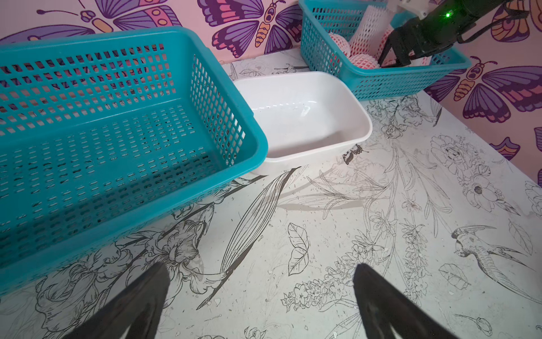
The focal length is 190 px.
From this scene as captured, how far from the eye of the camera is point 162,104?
34.5 cm

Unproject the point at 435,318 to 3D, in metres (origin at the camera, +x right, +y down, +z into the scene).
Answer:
(0.237, 0.193, 0.258)

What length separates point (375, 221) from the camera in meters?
0.313

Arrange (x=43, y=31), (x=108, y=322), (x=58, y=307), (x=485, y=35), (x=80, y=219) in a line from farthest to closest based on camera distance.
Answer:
(x=485, y=35)
(x=43, y=31)
(x=80, y=219)
(x=58, y=307)
(x=108, y=322)

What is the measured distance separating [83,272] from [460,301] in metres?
0.501

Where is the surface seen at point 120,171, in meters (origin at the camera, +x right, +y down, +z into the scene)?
(-0.206, 0.007, 0.276)

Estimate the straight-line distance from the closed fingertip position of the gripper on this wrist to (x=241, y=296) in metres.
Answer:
0.170

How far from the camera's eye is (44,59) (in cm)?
23.4

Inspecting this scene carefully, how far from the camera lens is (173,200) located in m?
0.169

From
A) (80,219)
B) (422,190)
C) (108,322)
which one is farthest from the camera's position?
(422,190)

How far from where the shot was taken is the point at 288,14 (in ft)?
1.538

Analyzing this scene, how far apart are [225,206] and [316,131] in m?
0.229

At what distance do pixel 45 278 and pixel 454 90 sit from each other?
900 mm

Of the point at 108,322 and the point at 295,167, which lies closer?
the point at 108,322

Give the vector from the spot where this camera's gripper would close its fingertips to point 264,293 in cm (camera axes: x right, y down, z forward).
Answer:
(0.3, 9.8, 14.2)

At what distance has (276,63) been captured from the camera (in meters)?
0.475

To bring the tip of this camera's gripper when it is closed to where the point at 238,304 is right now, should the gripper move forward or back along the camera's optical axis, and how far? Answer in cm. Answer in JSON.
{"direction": "forward", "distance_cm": 13.2}

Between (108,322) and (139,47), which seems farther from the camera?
(139,47)

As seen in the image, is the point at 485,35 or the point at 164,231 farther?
the point at 485,35

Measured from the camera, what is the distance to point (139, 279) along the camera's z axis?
0.080 meters

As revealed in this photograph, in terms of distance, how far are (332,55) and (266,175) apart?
0.871 ft

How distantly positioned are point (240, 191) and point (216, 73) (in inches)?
6.40

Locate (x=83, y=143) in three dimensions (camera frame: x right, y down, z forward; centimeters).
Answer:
(-27.0, -3.3, 28.7)

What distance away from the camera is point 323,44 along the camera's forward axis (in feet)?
1.293

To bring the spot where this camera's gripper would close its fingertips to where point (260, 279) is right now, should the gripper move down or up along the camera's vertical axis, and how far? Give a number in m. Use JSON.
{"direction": "down", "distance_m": 0.086}

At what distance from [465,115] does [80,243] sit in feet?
2.716

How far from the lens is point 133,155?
291 mm
